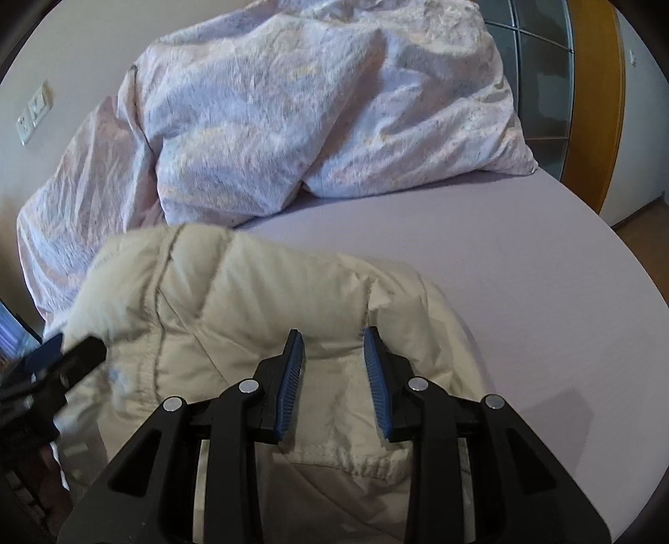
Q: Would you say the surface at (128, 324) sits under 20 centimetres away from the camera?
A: Yes.
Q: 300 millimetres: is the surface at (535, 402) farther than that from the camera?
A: No.
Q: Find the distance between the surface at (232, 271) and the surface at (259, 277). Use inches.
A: 0.6 inches.
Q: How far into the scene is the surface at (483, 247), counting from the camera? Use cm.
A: 23.3 centimetres.
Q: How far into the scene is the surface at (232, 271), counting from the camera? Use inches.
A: 5.0 inches.
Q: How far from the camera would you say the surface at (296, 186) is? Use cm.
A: 32.7 centimetres.
